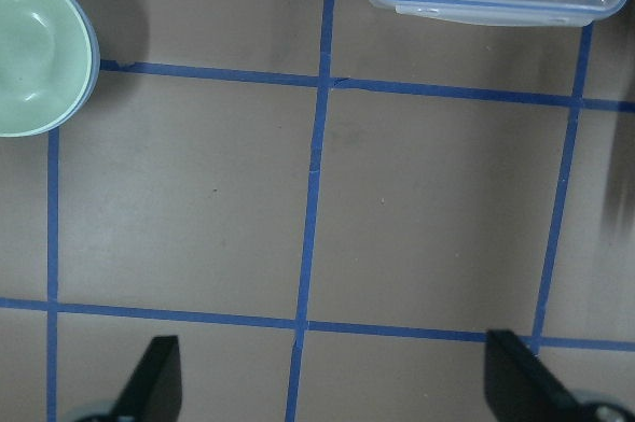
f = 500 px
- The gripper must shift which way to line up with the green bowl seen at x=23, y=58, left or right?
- left
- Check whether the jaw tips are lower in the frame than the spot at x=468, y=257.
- yes
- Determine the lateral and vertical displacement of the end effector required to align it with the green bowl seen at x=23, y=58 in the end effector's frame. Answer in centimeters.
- 25 centimeters to the left; 12 centimeters up
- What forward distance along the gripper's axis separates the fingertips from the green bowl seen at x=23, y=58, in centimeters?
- 30 centimeters
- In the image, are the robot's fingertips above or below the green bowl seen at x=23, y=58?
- below
